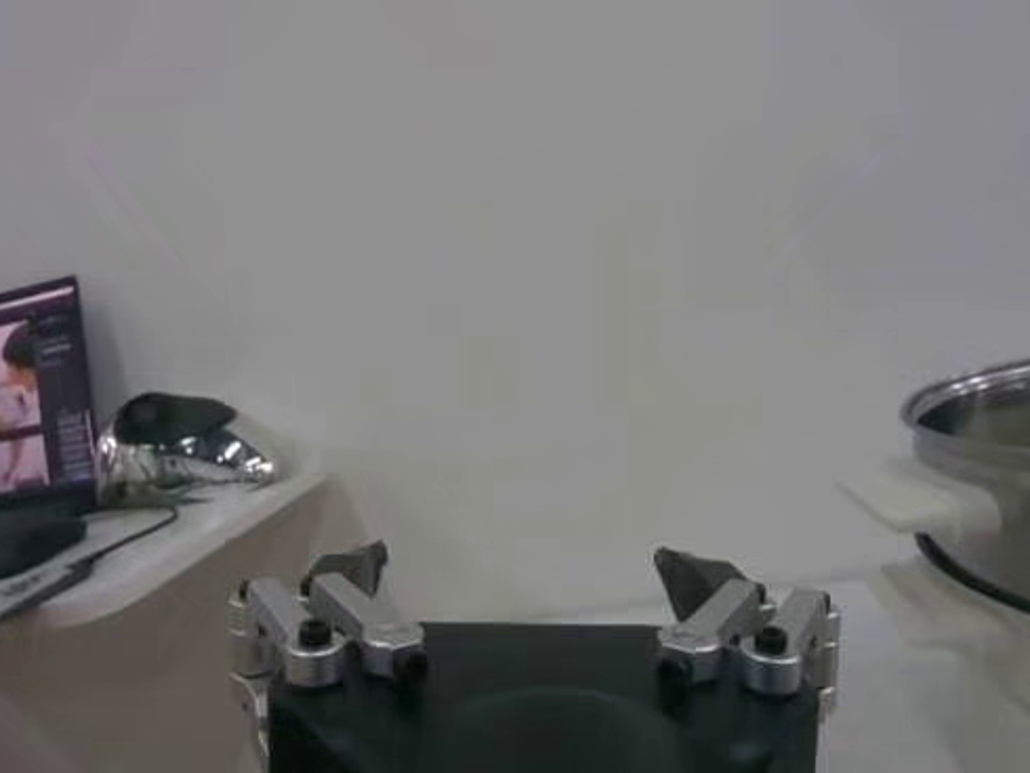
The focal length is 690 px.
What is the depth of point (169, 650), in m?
0.834
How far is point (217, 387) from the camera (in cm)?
78.3
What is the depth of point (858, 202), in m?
0.640
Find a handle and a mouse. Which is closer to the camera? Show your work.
Handle: at (917, 500), depth ≈ 32.5 cm
Mouse: at (15, 547), depth ≈ 52.4 cm
Comparison: 32.5 < 52.4
Closer: handle
